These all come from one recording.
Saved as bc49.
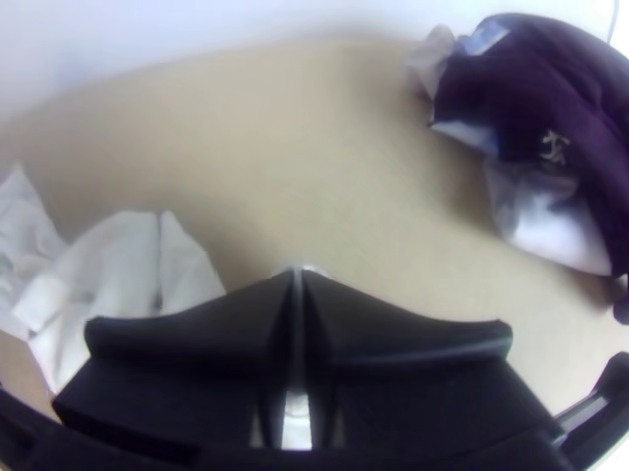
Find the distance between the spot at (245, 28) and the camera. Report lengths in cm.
44.1 centimeters

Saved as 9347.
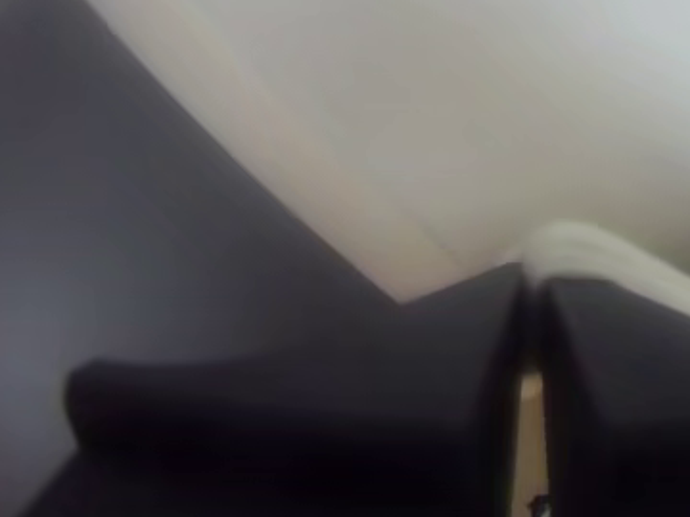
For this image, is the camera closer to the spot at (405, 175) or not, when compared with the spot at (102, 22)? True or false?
true

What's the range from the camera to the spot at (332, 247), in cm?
189.7 centimeters

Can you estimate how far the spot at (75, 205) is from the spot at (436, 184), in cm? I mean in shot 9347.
101.2 centimeters

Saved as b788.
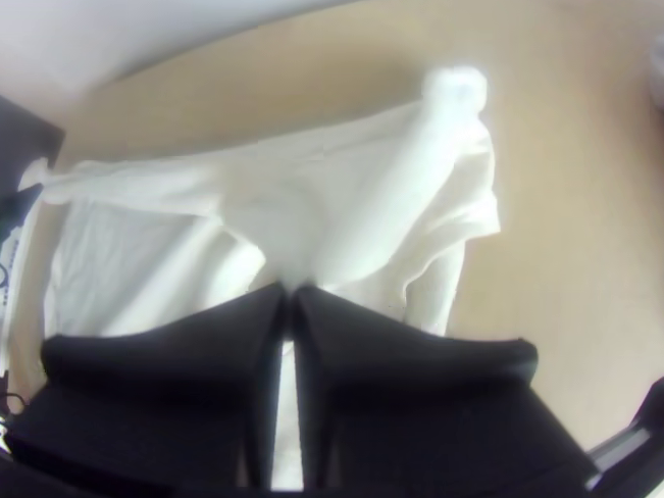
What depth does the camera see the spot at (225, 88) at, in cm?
35.4 centimeters

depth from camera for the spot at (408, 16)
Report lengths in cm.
26.9 centimeters

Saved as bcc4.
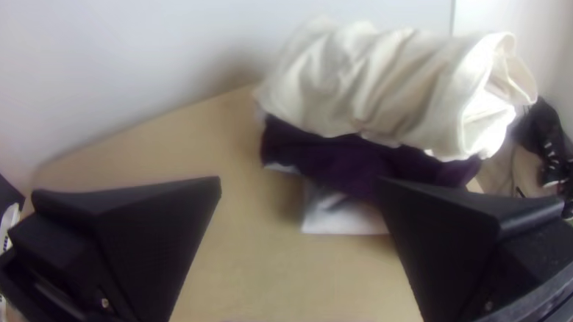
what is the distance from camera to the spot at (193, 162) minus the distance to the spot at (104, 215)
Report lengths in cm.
35.8 centimeters

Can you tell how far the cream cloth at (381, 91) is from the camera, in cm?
18.1 centimeters

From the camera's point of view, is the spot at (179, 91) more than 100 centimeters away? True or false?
false

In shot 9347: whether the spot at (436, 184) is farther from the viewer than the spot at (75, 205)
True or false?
false

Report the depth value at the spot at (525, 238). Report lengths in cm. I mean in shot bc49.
15.3 centimeters

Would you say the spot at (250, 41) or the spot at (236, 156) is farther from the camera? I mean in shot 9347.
the spot at (236, 156)

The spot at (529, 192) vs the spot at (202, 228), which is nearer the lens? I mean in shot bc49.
the spot at (529, 192)

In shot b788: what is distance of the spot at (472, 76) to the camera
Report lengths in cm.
20.6 centimeters

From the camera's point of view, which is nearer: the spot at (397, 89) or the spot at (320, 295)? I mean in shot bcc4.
the spot at (397, 89)

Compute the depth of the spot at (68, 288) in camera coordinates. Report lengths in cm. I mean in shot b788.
39.1 centimeters

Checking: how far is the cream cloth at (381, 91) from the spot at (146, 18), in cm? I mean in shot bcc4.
53.9 centimeters

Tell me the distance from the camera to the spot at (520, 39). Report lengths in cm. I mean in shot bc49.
15.2 centimeters

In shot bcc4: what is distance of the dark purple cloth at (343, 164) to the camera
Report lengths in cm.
22.0 centimeters

